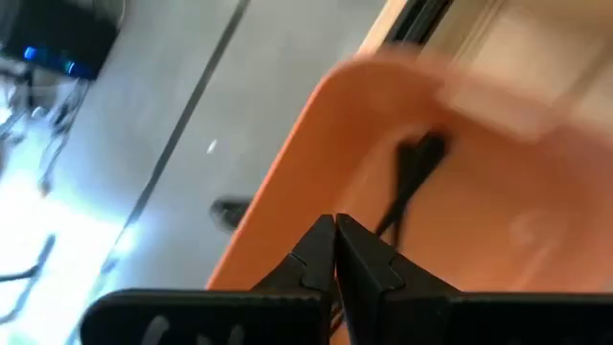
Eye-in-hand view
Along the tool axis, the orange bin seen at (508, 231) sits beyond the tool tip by 6 cm.
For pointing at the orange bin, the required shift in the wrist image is down.
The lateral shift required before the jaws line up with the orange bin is 10 cm to the right.
